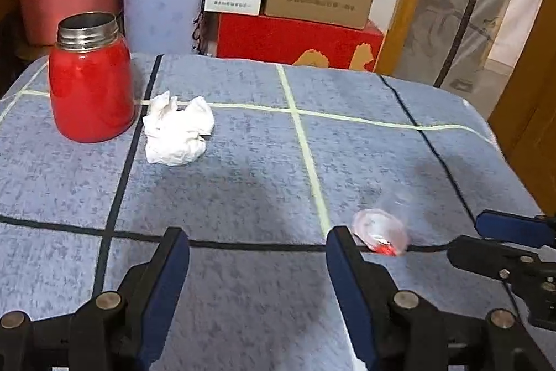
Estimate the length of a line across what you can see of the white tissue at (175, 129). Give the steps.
Physical size ~ 5.4 cm
Edge pixels: (143, 125), (209, 134)
Size in the image = sqrt((209 - 143)**2 + (134 - 125)**2) = 67 px
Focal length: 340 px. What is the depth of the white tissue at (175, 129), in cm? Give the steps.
Distance = focal length * physical size / size in the image = 340 * 5.4 / 67 = 27.4 cm
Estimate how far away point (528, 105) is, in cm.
113.2
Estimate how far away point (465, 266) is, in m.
0.155
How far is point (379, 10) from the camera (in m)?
0.880
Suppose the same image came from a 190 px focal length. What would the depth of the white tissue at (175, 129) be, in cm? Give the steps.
Distance = focal length * physical size / size in the image = 190 * 5.4 / 67 = 15.3 cm
